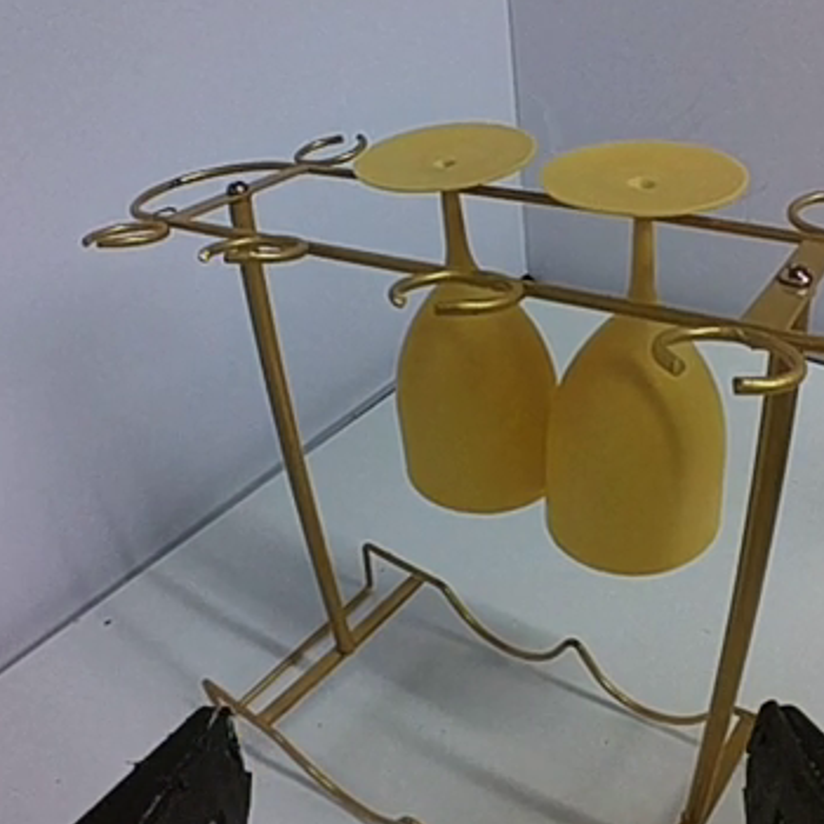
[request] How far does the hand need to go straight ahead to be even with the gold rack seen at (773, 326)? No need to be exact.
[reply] 11 centimetres
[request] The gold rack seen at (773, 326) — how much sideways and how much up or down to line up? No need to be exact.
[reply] right 6 centimetres, up 1 centimetre
